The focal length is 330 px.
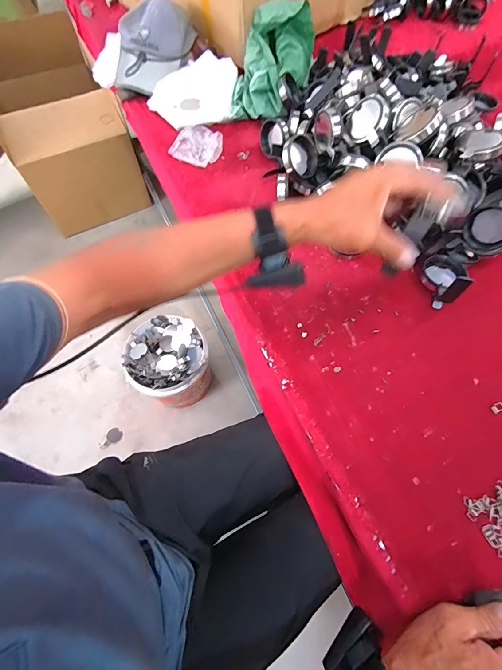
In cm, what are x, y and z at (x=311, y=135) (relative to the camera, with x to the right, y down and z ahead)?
(11.0, -36.3, 60.9)

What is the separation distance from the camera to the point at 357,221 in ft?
1.085

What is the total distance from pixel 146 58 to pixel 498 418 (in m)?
1.001

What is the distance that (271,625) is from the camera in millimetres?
410

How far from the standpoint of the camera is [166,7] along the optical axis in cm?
74.7

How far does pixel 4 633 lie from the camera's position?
0.198 m

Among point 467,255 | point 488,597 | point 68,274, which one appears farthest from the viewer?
point 467,255

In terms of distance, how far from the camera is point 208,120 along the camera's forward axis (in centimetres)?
72.6

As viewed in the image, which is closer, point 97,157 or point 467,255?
point 467,255

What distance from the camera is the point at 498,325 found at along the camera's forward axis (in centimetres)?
52.5

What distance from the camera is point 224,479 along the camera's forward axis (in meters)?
0.489

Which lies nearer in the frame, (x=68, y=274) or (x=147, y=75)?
(x=68, y=274)

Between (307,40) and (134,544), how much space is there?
3.280ft

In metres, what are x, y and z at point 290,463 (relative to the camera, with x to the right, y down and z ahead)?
(0.056, 0.180, 0.470)

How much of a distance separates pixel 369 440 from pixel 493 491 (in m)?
0.155

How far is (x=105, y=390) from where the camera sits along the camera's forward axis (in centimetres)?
115.9

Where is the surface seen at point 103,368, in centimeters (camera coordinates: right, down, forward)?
(-52.6, 12.1, 119.0)

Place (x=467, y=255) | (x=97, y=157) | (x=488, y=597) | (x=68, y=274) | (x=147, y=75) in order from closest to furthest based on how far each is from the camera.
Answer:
(x=68, y=274) → (x=488, y=597) → (x=467, y=255) → (x=147, y=75) → (x=97, y=157)

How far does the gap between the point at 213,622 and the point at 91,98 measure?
1.504 meters

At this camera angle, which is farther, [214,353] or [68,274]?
[214,353]

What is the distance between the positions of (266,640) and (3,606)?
33.5cm

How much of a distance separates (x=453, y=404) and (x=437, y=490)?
0.118 m

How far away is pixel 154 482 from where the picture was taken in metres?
0.491
